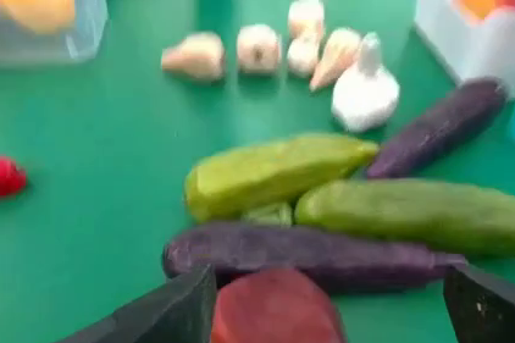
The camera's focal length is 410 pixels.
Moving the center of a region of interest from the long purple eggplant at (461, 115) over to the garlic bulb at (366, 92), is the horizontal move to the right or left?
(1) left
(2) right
1
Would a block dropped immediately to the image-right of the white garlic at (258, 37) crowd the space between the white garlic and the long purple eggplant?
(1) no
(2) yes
2
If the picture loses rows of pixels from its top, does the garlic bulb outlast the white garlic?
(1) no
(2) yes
2
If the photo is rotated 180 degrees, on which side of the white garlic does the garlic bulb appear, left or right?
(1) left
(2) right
1
